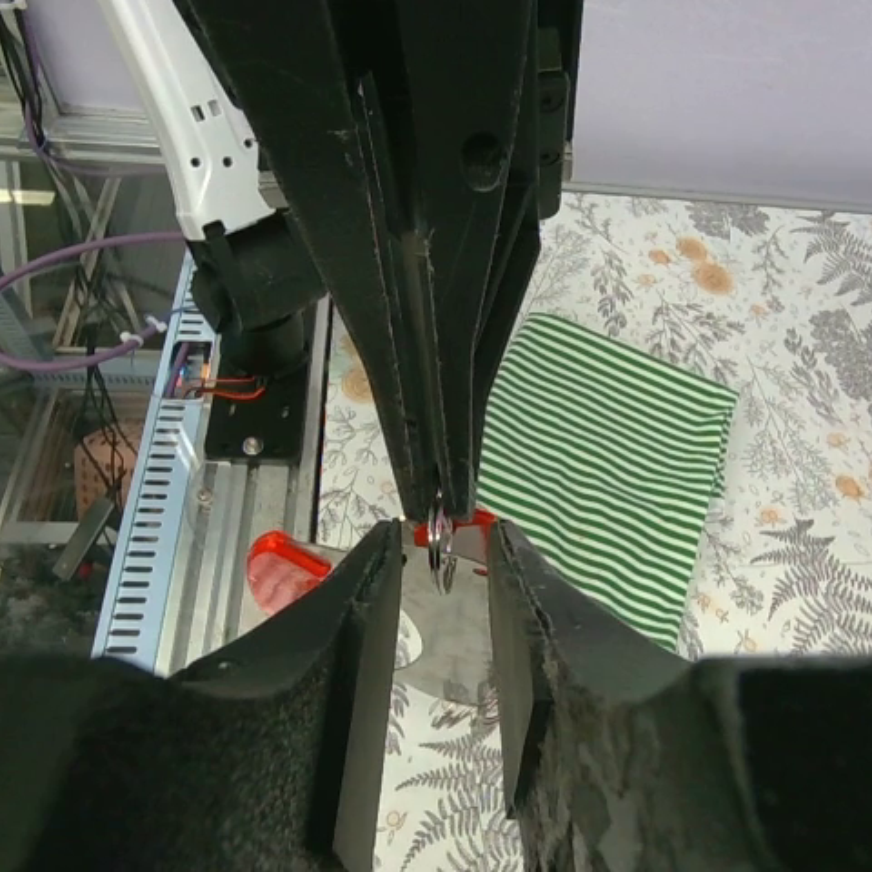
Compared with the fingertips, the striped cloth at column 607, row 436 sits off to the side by 0.123 m to the right.
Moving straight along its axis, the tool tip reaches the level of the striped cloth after 0.282 m.
